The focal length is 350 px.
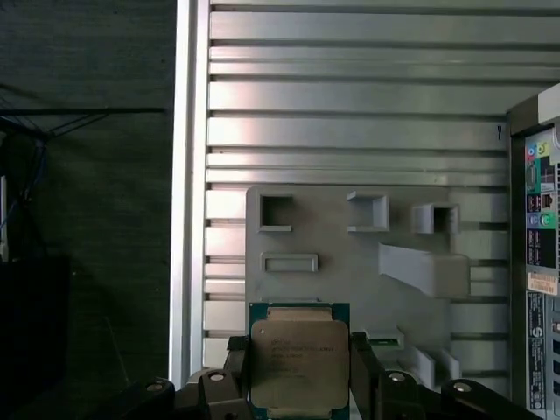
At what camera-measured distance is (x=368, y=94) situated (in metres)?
0.381

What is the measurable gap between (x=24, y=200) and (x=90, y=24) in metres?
0.686

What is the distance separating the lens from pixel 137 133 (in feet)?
4.108

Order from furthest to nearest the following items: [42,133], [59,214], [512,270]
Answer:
[59,214]
[42,133]
[512,270]

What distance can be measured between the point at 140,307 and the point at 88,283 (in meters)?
0.205

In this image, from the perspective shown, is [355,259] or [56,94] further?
[56,94]

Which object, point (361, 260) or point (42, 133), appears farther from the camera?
point (42, 133)

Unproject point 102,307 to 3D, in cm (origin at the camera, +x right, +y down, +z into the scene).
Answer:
(-62.0, 33.2, 121.8)

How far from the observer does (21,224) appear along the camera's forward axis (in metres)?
1.222

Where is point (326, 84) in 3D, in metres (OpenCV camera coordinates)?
(0.053, -0.143, 0.382)

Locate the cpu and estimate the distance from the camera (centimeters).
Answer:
(297, 359), 15.1 centimeters

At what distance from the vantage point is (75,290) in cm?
122.0

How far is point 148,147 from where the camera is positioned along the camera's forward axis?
125.0 centimetres

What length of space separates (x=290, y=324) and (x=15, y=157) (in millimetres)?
1429

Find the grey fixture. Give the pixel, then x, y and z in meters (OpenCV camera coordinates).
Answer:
(350, 262), at (0.076, 0.051, 0.368)

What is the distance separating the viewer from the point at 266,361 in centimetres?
15.1

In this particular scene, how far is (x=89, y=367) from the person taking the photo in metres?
1.208

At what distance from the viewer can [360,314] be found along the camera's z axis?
14.41 inches

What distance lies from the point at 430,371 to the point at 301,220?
0.193 meters
